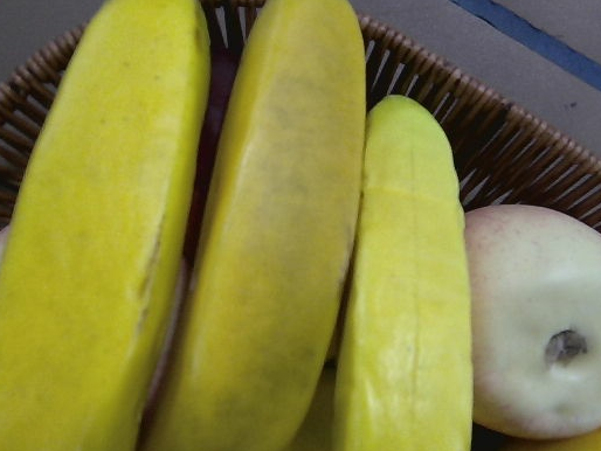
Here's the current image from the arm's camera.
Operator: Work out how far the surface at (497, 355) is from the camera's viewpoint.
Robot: Maybe 15.5 cm.
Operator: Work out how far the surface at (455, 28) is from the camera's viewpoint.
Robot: Maybe 23.7 cm.
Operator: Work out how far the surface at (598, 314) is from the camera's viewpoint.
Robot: Maybe 15.6 cm.
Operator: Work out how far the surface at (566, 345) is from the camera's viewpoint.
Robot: Maybe 15.6 cm.
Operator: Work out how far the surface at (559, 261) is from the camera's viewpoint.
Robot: Maybe 15.8 cm.
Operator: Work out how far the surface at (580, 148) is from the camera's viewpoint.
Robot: Maybe 19.2 cm.
